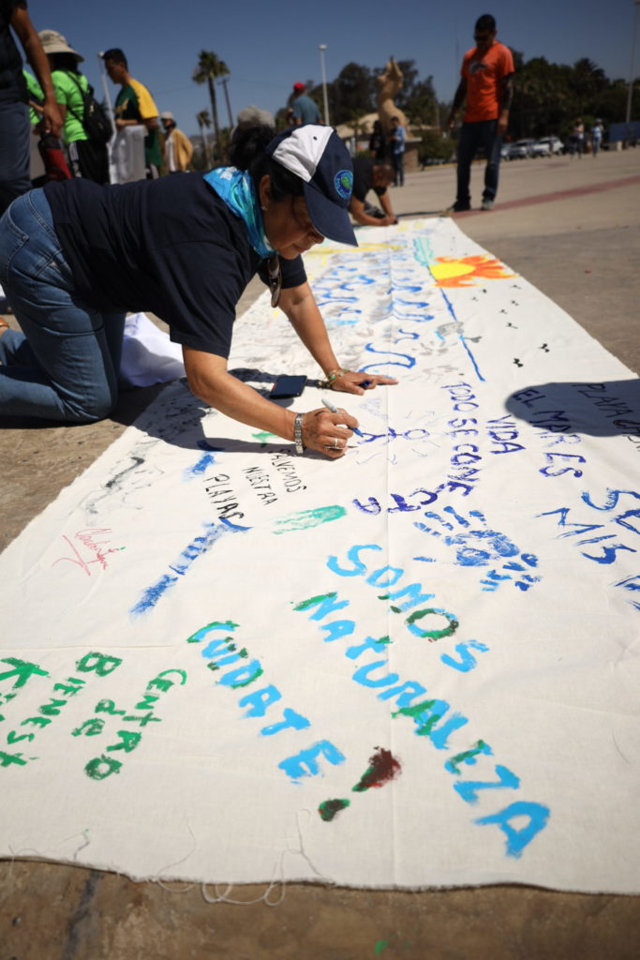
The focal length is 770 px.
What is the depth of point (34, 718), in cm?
128.1
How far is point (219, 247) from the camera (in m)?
1.720
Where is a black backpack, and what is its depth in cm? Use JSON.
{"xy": [92, 115], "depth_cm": 374.2}
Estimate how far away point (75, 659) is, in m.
1.359
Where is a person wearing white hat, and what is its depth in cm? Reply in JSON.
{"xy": [73, 109], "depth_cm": 369.4}
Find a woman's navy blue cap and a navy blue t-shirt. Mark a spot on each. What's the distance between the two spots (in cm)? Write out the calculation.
Woman's navy blue cap: pixel (320, 175), depth ≈ 163.3 cm
Navy blue t-shirt: pixel (160, 253), depth ≈ 173.0 cm
Gap in the image plane ≈ 38.5 cm
Depth gap = 173.0 - 163.3 = 9.7 cm
Total distance = √(gap in the image plane² + depth gap²) = √(38.5² + 9.7²) = 39.7 cm
